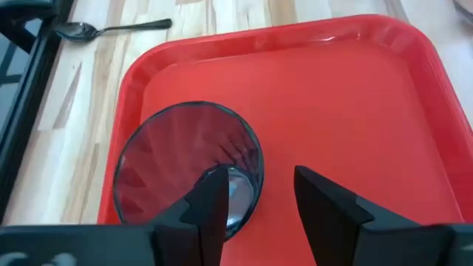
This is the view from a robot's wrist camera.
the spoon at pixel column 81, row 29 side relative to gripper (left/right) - Left
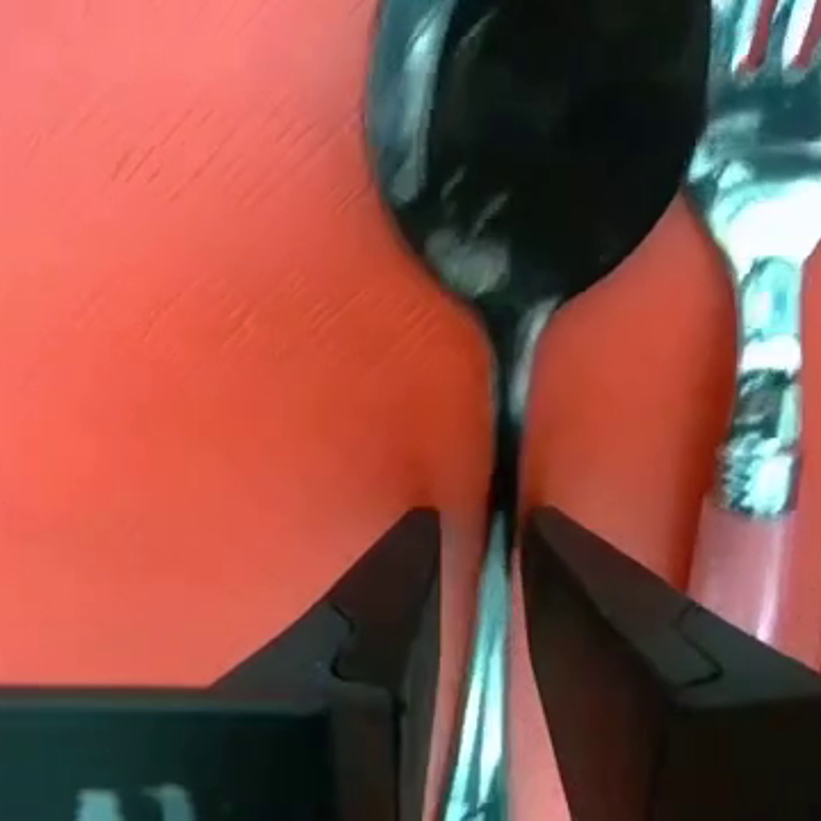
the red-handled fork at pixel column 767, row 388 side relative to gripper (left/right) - Right
